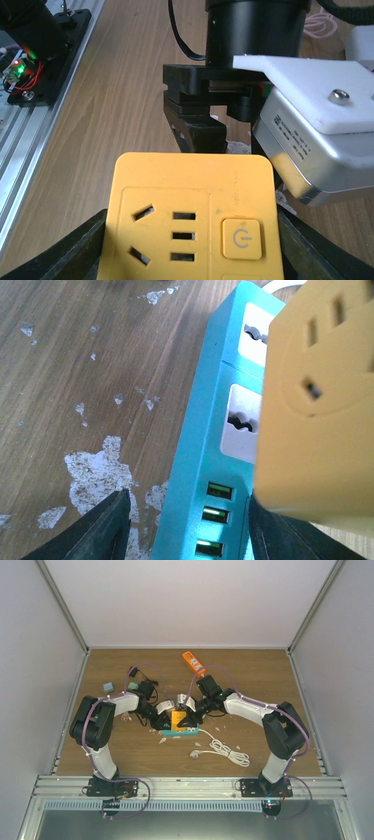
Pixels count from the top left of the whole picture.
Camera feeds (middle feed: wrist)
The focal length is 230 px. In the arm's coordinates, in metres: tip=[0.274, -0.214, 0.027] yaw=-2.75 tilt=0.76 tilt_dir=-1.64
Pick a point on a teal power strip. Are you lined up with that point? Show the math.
Teal power strip: pixel (199, 455)
Going straight down, the gripper lands at: (188, 504)
Offset right in the picture ≈ 0.003 m
Offset up in the picture ≈ 0.019 m
Picture right, in the arm's axes = (cos(yaw), sin(yaw)) = (cos(-2.75), sin(-2.75)) = (-0.924, -0.382)
Picture up, in the arm's axes = (-sin(yaw), cos(yaw)) = (0.382, -0.924)
Move = offset right × picture right + offset up × picture up = 0.003 × (-0.924, -0.382) + 0.019 × (0.382, -0.924) = (0.004, -0.019) m
Target = tip + move = (0.274, -0.214) + (0.004, -0.019) = (0.278, -0.233) m
Distance to move = √(0.004² + (-0.019)²) = 0.019 m
Lined up (within 0.02 m)? 0.019 < 0.02, so yes
